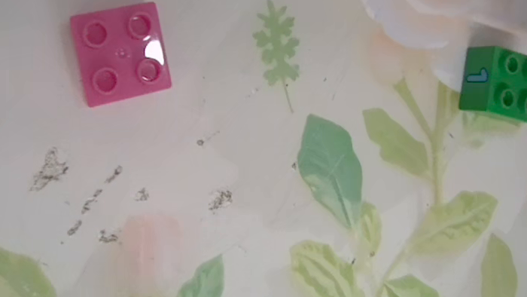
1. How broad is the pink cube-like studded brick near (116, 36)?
0.031 m.
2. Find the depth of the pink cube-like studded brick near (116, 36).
0.185 m.
